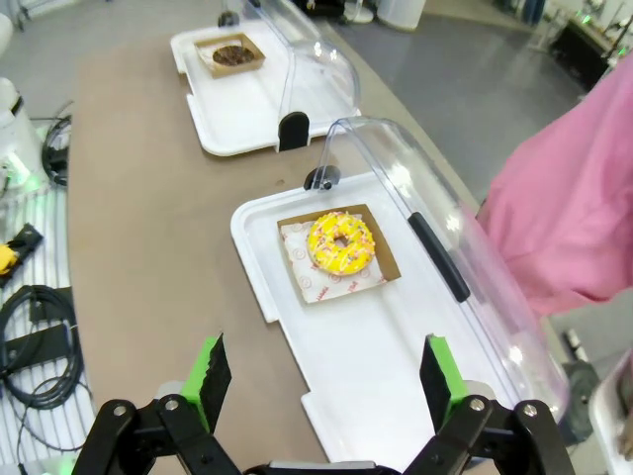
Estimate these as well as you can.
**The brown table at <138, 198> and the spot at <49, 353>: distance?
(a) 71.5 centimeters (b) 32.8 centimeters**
(b)

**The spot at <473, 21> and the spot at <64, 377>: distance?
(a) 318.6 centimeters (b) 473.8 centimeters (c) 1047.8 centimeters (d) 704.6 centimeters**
(b)

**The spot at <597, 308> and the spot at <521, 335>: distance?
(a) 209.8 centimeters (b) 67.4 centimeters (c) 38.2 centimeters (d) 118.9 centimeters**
(a)

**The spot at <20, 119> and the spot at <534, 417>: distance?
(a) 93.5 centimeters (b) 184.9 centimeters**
(a)

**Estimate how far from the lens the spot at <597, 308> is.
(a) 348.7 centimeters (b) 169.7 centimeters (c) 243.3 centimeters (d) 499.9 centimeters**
(b)

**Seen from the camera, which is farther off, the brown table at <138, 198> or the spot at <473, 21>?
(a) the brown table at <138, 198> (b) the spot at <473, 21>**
(b)

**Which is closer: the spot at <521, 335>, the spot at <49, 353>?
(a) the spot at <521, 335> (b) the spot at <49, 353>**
(a)

